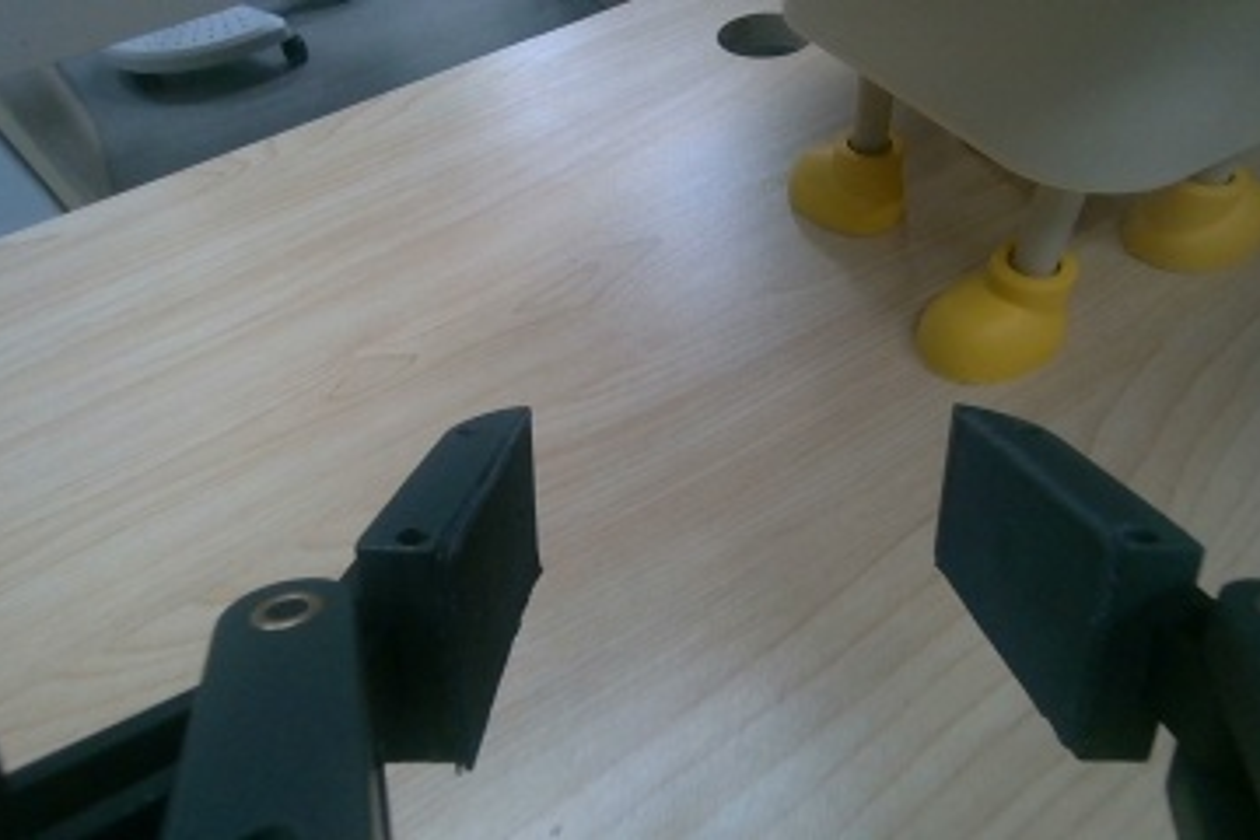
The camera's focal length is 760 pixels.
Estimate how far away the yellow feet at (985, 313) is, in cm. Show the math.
Actual span ≈ 4.1 cm
Edges: (927, 307), (1066, 323)
Span in pixels = √((1066 − 927)² + (323 − 307)²) = 140 px
Depth = focal length × actual span / span in pixels = 760 × 4.1 / 140 = 22.3 cm
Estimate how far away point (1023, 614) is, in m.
0.084
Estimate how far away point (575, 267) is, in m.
0.284
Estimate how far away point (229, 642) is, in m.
0.063
